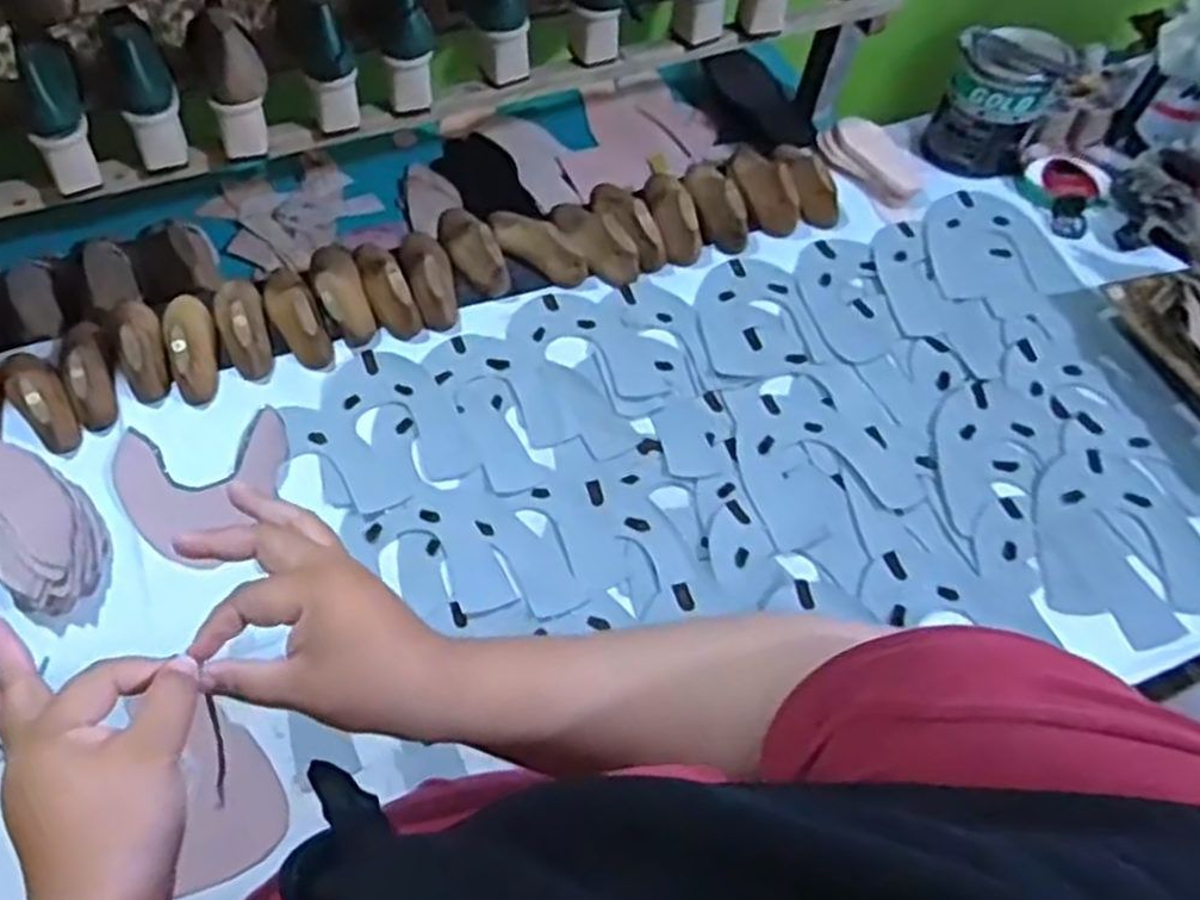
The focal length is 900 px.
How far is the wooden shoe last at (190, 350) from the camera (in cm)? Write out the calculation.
Endpoints: (181, 295), (204, 404)
Real size: about 11.6 cm
Size in pixels = sqrt((204 - 181)^2 + (404 - 295)^2) = 111 px
Depth = focal length * real size / size in pixels = 900 * 11.6 / 111 = 94.1 cm
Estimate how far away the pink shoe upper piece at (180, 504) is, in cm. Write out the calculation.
Endpoints: (111, 463), (287, 463)
Real size: about 17.0 cm
Size in pixels = 287 - 111 = 176 px
Depth = focal length * real size / size in pixels = 900 * 17.0 / 176 = 86.9 cm
